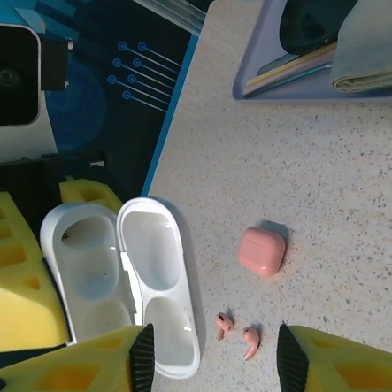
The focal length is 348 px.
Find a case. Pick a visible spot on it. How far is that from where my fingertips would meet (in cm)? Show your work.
Where the fingertips would meet: at (215, 341), depth ~ 9.3 cm
Case: at (126, 281), depth ~ 11.5 cm
Forward = object depth - fingertip depth = 11.5 - 9.3 = 2.2 cm
Right of the fingertips ~ -2.9 cm
Down from the fingertips ~ -1.2 cm
Distance = sqrt(forward**2 + right**2 + down**2) = sqrt(2.2**2 + (-2.9)**2 + (-1.2)**2) = 3.8 cm
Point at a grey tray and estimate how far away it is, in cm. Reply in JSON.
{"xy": [302, 91], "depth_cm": 38.1}
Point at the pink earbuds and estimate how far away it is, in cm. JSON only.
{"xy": [252, 338], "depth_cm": 34.1}
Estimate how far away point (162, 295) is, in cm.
10.6
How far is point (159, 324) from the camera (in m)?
0.109
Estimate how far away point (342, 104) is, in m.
0.332
